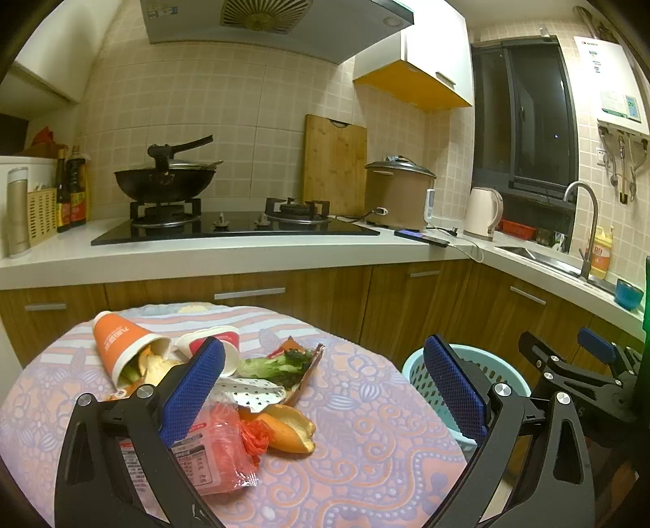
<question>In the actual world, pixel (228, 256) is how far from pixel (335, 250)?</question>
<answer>8.5 in</answer>
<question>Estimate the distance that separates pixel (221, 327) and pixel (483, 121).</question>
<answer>71.6 in</answer>
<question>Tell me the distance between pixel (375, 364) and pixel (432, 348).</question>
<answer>9.8 in</answer>
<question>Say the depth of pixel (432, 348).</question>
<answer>4.1 in</answer>
